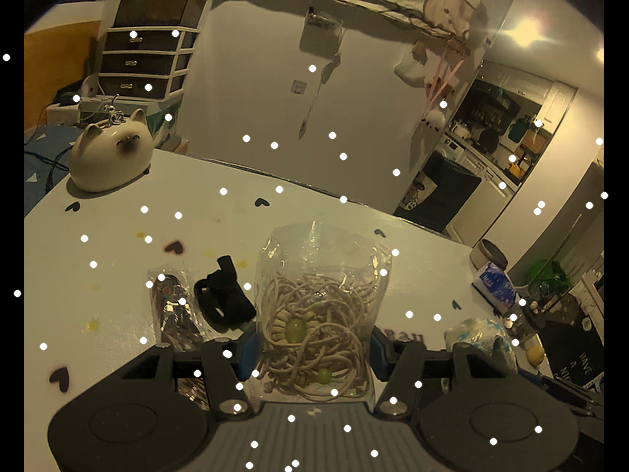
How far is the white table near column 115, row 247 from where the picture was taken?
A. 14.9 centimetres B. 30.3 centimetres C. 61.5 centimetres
B

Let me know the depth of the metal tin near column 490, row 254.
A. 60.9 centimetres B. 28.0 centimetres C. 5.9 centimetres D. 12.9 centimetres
A

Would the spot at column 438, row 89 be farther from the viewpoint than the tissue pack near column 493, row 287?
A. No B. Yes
B

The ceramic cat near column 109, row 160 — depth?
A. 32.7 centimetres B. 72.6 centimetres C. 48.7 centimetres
A

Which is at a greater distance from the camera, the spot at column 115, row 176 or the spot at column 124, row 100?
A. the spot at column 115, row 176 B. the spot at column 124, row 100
B

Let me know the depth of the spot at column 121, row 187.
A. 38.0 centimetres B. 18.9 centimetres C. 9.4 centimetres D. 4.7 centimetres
A

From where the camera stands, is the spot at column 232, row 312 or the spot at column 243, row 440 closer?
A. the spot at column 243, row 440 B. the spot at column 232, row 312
A

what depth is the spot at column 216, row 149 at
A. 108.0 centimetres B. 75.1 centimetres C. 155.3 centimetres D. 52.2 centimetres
A

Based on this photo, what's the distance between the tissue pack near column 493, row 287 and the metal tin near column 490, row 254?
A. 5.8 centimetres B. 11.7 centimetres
B

